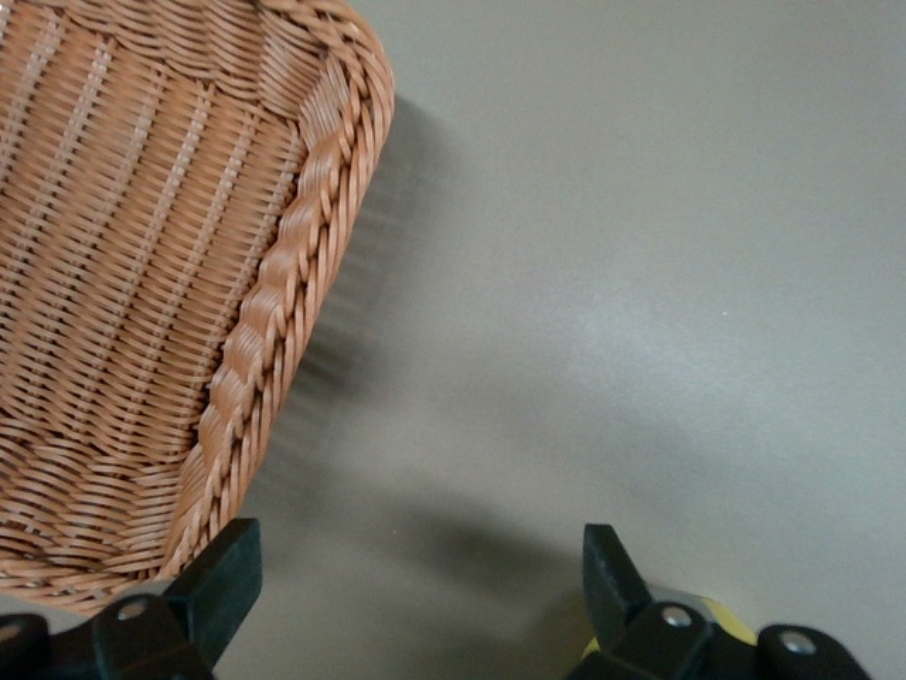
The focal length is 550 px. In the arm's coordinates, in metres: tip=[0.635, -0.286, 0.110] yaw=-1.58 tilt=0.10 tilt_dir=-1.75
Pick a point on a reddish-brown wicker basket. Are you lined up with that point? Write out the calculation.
Reddish-brown wicker basket: pixel (190, 142)
Going straight down, the gripper lands at: (415, 448)
Offset right in the image ≈ -0.095 m
Offset up in the image ≈ 0.144 m
Image right, in the arm's axes = (cos(yaw), sin(yaw)) = (cos(-1.58), sin(-1.58)) = (-0.009, -1.000)
Image up, in the arm's axes = (-sin(yaw), cos(yaw)) = (1.000, -0.009)
Move = offset right × image right + offset up × image up = -0.095 × (-0.009, -1.000) + 0.144 × (1.000, -0.009) = (0.145, 0.094) m
Target = tip + move = (0.635, -0.286) + (0.145, 0.094) = (0.780, -0.192) m
Distance to move = √(0.145² + 0.094²) = 0.173 m
Lined up (within 0.02 m)? 0.173 ≥ 0.02, so no
